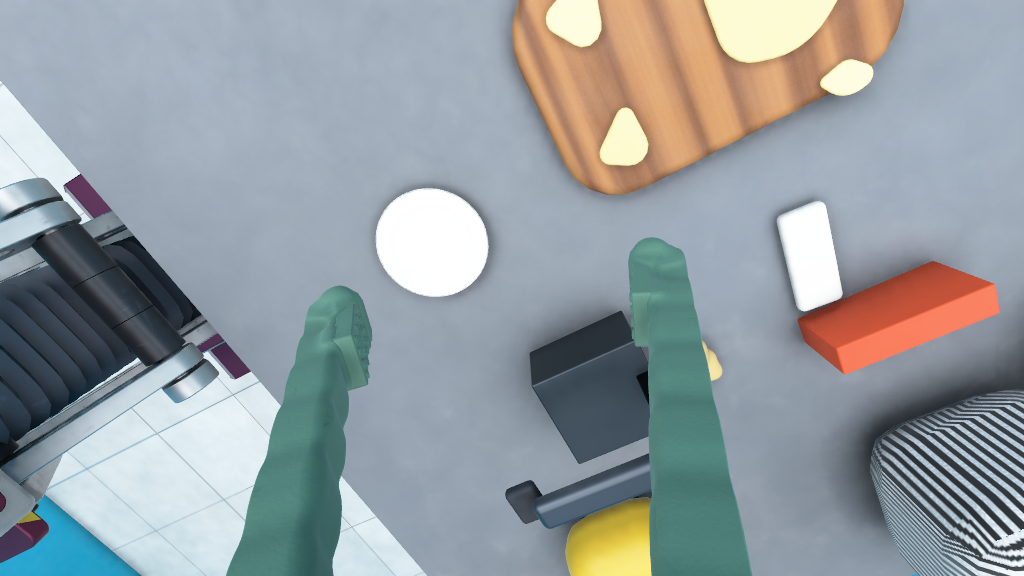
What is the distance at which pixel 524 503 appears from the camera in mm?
355

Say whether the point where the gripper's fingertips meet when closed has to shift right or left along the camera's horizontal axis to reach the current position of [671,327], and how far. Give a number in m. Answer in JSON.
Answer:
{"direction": "right", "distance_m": 0.045}

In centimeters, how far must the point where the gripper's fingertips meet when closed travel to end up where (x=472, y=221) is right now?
23.9

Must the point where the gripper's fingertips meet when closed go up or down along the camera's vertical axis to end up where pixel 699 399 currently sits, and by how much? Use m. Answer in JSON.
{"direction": "down", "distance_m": 0.020}

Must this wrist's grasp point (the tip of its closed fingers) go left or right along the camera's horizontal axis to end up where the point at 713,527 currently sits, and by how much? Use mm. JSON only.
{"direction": "right", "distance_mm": 33}

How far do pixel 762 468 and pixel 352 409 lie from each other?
454 mm

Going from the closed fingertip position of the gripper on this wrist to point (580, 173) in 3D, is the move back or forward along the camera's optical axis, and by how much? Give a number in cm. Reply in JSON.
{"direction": "forward", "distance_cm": 20.5}

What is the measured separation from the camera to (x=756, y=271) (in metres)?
0.429

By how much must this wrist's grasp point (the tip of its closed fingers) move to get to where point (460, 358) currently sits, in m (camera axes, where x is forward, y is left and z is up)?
(0.290, 0.046, -0.069)

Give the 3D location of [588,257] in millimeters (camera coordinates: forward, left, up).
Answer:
(424, -70, 28)

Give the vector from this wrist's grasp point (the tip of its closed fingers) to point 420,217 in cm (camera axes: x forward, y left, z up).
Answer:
(23.2, 7.4, 6.3)

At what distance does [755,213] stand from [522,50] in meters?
0.244

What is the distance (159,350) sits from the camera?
0.497m

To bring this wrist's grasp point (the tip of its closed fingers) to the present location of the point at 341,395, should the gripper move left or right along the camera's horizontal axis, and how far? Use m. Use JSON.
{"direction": "left", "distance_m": 0.039}

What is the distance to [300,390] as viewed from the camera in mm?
115

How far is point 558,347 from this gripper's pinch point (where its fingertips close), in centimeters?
27.6

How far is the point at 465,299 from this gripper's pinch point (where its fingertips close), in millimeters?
269

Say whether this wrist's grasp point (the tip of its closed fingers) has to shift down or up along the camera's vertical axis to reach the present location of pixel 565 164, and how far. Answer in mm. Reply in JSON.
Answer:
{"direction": "up", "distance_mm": 104}

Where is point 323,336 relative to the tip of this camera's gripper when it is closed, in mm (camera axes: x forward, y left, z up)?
(-34, 51, -13)

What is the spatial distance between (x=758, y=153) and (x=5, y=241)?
2.231ft
